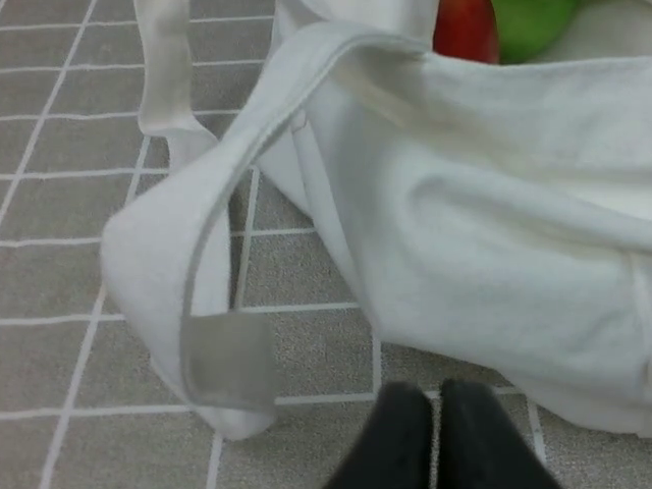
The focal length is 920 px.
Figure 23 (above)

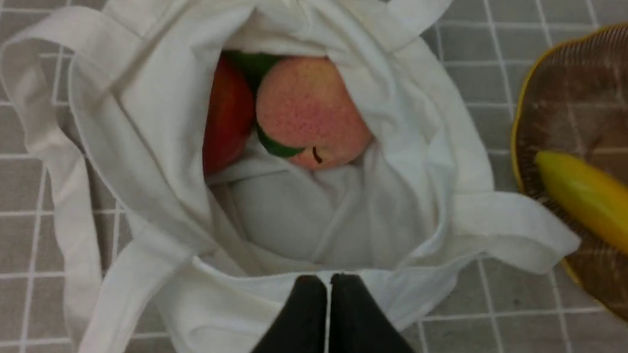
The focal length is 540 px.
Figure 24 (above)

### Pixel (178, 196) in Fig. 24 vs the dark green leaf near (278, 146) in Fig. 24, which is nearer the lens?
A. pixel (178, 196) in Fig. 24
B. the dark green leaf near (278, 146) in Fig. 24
A

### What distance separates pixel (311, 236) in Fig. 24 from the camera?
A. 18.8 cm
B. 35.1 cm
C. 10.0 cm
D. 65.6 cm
B

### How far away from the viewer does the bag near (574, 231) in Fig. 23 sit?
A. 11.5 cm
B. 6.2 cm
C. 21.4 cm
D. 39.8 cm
C

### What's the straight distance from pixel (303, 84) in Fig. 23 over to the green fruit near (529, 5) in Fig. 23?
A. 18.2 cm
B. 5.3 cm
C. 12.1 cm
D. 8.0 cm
A

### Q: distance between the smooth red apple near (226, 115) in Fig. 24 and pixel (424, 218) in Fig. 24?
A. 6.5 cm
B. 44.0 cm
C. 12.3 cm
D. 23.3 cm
C

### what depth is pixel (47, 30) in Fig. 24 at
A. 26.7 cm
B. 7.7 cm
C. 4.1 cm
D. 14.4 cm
A

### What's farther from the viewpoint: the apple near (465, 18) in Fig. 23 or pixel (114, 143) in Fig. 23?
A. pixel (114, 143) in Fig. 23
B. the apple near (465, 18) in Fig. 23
A

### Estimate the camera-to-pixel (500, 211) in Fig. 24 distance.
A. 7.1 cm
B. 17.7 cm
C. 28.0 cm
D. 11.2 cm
C

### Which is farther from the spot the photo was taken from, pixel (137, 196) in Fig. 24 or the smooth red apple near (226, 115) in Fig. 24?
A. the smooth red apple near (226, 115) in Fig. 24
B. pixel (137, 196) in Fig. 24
A

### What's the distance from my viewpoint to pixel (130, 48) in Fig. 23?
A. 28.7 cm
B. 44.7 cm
B

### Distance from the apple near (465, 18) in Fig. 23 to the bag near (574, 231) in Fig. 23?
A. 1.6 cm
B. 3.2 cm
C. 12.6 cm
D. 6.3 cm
C

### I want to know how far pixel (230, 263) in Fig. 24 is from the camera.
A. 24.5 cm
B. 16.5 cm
A

